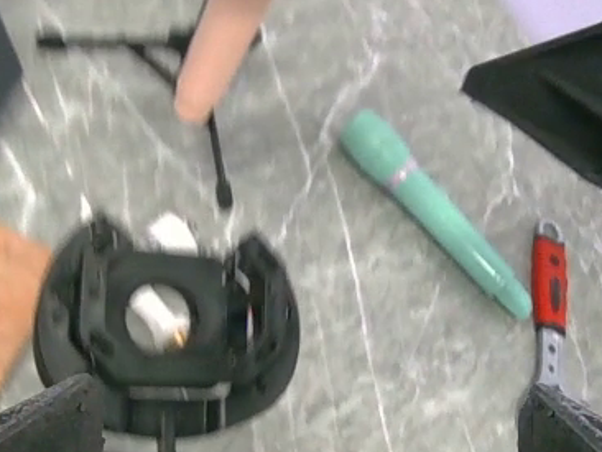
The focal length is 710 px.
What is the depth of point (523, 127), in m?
0.30
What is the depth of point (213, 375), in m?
0.27
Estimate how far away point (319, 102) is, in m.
0.67
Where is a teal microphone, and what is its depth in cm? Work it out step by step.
Location: (436, 226)
Endpoints: (349, 119), (524, 318)
Size in the image = √((524 - 349)² + (318 - 119)²) = 265 px
Physical size ≈ 23.6 cm
Distance = focal length · physical size / size in the image = 710 · 23.6 / 265 = 63.2 cm
